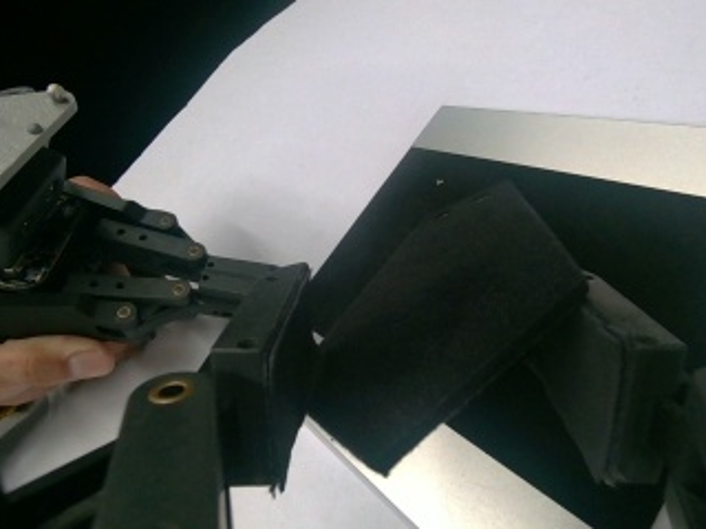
[INFO] measured depth of the surface at (206, 281): 0.207 meters
[INFO] estimated 3D distance, the surface at (20, 342) to the surface at (327, 29): 0.315 meters
[INFO] the surface at (484, 430) depth value: 0.145 meters
[INFO] the surface at (131, 241) camera depth: 0.213 meters
[INFO] the surface at (250, 393) distance to camera: 0.070 meters
